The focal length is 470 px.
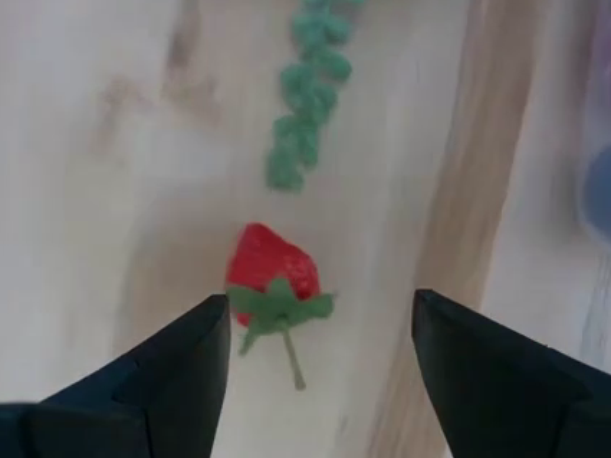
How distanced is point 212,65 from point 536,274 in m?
0.14

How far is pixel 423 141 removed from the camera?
17.4 cm

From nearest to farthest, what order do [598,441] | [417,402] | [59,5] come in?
[598,441]
[59,5]
[417,402]

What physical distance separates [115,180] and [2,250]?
4.7 centimetres

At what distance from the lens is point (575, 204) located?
183 millimetres

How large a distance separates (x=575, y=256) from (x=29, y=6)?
0.716 ft

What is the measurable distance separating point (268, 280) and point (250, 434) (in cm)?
6.6

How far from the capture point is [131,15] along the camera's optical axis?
158 mm

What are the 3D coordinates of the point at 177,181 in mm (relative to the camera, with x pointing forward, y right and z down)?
(163, -46, -17)

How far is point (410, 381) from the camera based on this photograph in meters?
0.18

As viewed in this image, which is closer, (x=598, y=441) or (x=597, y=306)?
(x=598, y=441)

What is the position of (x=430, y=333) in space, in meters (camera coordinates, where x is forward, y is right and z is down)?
(0.096, 0.025, 0.021)

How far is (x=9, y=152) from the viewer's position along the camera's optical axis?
0.507 ft

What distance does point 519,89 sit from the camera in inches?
6.99

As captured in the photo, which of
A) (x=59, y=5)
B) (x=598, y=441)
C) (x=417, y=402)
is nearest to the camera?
(x=598, y=441)

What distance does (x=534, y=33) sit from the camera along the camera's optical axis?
0.18 meters

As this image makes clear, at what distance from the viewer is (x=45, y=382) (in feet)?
0.53

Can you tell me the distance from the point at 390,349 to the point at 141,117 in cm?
12.4

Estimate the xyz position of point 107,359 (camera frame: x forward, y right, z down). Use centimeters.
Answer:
(16.3, -7.2, 4.7)

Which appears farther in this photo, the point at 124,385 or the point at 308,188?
the point at 308,188

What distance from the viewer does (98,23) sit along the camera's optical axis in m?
0.16

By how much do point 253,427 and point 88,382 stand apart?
0.12m

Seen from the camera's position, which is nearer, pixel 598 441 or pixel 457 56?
pixel 598 441
